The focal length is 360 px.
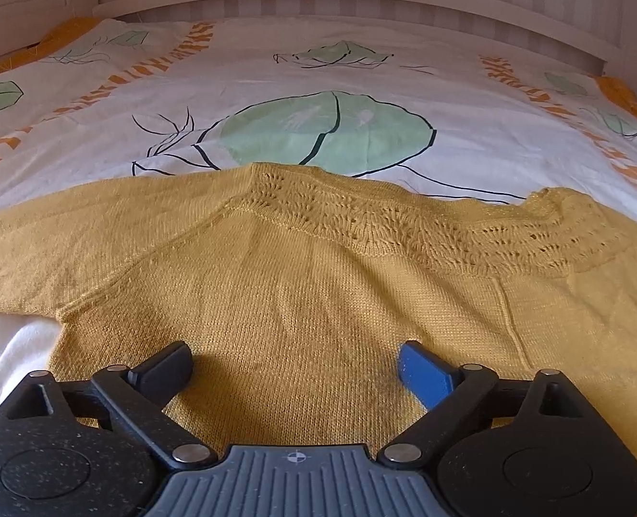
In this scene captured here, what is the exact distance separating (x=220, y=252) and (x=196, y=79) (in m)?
0.491

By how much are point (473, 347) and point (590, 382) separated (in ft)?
0.189

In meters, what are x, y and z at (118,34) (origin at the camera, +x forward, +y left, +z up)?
(0.782, 0.578, 0.672)

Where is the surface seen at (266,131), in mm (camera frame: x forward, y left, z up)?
(330, 49, 123)

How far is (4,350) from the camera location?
113 mm

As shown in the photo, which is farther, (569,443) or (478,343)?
(478,343)

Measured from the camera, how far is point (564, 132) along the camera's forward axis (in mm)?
384

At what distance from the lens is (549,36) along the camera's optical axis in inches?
30.45

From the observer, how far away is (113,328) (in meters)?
0.132

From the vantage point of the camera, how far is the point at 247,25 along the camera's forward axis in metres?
0.835

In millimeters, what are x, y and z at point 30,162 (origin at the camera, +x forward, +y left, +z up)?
(279, 305, 105)

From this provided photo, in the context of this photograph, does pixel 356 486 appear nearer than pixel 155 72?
Yes

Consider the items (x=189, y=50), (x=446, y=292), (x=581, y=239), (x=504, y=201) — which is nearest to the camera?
(x=446, y=292)

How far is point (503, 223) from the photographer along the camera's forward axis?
200 millimetres

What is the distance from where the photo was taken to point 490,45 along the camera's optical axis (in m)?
0.839

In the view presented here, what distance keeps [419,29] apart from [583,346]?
1.036m

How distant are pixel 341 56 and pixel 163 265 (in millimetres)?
697

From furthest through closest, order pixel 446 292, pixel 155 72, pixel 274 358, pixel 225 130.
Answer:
pixel 155 72 > pixel 225 130 > pixel 446 292 > pixel 274 358

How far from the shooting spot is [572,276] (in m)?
0.162

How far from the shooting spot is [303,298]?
0.153 metres

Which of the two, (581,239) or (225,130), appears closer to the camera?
(581,239)

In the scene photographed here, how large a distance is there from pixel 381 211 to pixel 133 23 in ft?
3.756

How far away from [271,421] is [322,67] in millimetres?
631
